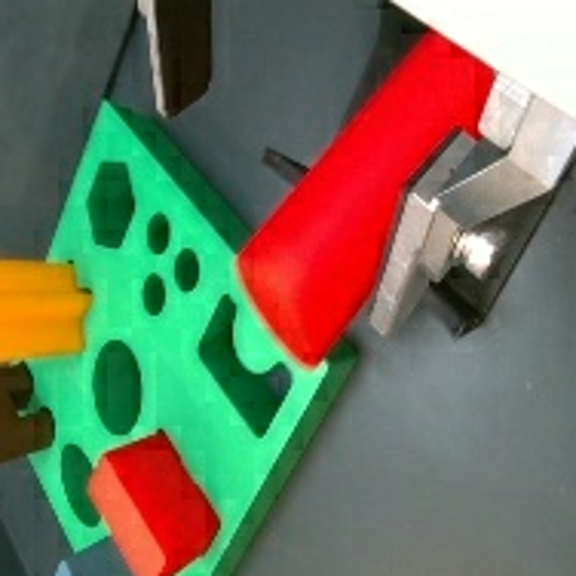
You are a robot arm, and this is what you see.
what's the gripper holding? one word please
peg
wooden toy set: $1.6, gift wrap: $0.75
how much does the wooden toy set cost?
the wooden toy set costs $1.6.
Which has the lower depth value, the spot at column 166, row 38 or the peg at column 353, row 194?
spot at column 166, row 38
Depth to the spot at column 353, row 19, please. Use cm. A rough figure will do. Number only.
31
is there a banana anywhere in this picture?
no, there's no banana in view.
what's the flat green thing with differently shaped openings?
it's a board with cutout holes, like a shape-sorting toy.
